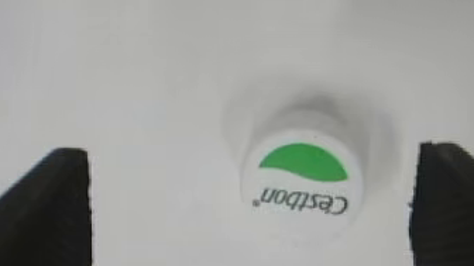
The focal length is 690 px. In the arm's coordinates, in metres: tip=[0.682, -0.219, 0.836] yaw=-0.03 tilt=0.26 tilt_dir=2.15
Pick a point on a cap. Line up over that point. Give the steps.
Cap: pixel (305, 171)
Where the gripper would land: (277, 120)
Offset right in the picture: about 0.006 m
Offset up in the picture: about -0.012 m
Picture right, in the arm's axes = (cos(yaw), sin(yaw)) = (cos(-0.03), sin(-0.03)) = (1.000, -0.030)
Picture up, in the arm's axes = (-sin(yaw), cos(yaw)) = (0.030, 1.000)
Move = offset right * picture right + offset up * picture up = 0.006 * (1.000, -0.030) + (-0.012) * (0.030, 1.000) = (0.006, -0.012) m
Goal = tip + move = (0.682, -0.219) + (0.006, -0.012) = (0.688, -0.231) m
Distance to move = sqrt(0.006^2 + (-0.012)^2) = 0.013 m
Lined up to begin with (within 0.02 m)? 0.013 < 0.02, so yes
